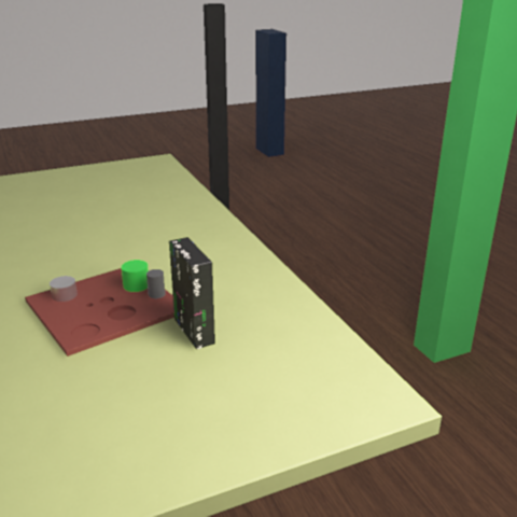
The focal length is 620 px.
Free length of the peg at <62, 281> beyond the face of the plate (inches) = 0.9
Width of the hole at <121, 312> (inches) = 1.6
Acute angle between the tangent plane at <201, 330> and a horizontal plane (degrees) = 90
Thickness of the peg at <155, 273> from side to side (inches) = 1.0
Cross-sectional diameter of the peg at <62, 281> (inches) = 1.5
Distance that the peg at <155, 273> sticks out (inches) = 1.4
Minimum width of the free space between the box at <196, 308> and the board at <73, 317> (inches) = 0.2
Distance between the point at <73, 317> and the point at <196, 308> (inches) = 8.0
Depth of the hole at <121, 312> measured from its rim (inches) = 0.3
